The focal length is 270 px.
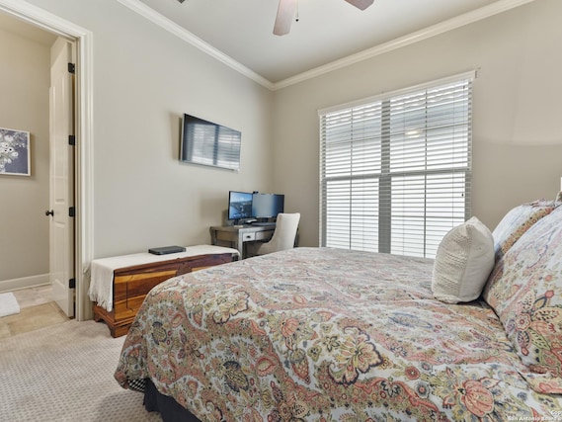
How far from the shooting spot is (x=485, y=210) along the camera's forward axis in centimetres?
272

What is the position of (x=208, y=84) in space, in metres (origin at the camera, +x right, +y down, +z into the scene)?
(-0.92, -1.60, 3.36)

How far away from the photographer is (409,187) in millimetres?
3109

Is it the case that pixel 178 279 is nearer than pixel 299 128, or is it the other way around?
pixel 178 279

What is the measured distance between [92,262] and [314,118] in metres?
3.18

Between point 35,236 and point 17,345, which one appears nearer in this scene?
point 17,345

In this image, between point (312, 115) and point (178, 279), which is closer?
point (178, 279)

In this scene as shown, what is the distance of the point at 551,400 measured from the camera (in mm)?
514

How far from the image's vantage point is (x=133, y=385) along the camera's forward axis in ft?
4.08

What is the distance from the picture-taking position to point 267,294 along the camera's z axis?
1.06 m

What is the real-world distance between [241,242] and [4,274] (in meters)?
2.76

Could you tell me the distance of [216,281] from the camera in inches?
47.4

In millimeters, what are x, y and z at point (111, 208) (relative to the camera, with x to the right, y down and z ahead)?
(-1593, -28, 2476)

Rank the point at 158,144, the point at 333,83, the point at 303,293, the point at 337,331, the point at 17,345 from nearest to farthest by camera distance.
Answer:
1. the point at 337,331
2. the point at 303,293
3. the point at 17,345
4. the point at 158,144
5. the point at 333,83

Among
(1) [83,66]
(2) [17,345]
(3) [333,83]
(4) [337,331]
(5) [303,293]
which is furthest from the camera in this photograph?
(3) [333,83]

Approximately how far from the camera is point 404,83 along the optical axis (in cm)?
314

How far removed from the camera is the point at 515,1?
2543 millimetres

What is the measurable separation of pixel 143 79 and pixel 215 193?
4.79 feet

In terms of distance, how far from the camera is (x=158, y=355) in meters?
1.12

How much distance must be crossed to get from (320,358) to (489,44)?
136 inches

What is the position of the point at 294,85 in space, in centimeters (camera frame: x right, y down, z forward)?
(21, -192, 409)

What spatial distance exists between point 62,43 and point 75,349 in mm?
2922

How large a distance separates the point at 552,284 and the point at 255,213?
3158 mm
